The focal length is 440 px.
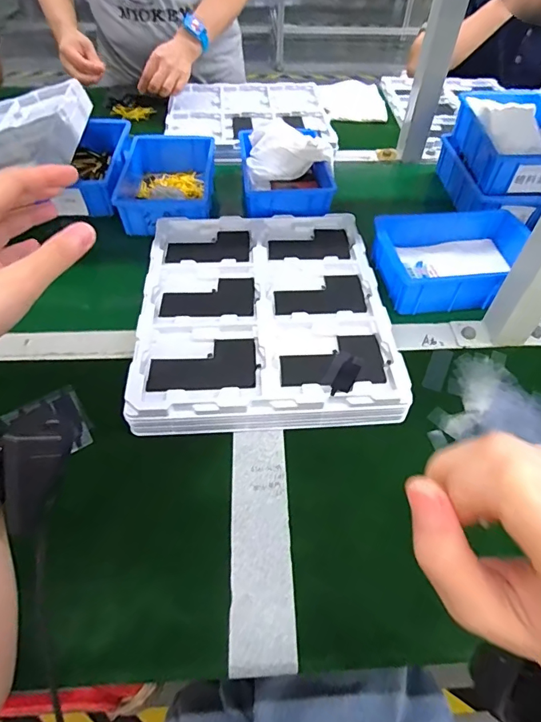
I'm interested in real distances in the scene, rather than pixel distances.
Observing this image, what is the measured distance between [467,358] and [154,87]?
2.475ft

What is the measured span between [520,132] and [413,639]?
66.6 centimetres

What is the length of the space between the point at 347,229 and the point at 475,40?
77.9cm

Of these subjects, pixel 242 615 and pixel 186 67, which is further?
pixel 186 67

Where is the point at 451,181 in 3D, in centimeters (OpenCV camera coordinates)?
(29.6, -29.4, 70.2)

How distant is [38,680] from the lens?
319mm

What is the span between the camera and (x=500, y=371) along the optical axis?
492 mm

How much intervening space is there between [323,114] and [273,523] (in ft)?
2.637

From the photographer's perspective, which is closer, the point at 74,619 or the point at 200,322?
the point at 74,619

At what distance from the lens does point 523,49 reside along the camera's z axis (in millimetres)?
1041

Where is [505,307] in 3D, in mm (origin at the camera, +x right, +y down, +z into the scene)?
(262, -60, 482)

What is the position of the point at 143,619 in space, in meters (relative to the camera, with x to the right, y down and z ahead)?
(-0.097, 0.198, 0.345)

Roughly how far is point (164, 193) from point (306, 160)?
225 mm

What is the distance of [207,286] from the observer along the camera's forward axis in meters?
0.524

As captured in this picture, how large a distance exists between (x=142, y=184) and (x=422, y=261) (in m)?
0.456

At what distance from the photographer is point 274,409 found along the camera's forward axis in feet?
1.379

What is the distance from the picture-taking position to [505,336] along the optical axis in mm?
506

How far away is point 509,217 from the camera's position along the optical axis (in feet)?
1.924

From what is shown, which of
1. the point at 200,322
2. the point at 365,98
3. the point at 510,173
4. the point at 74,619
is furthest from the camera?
the point at 365,98

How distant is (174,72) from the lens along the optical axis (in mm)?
809

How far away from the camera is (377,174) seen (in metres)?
0.779

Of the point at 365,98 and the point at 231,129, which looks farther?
the point at 365,98

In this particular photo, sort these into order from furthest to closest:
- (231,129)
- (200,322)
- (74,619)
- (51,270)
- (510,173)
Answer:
(231,129) → (510,173) → (200,322) → (74,619) → (51,270)
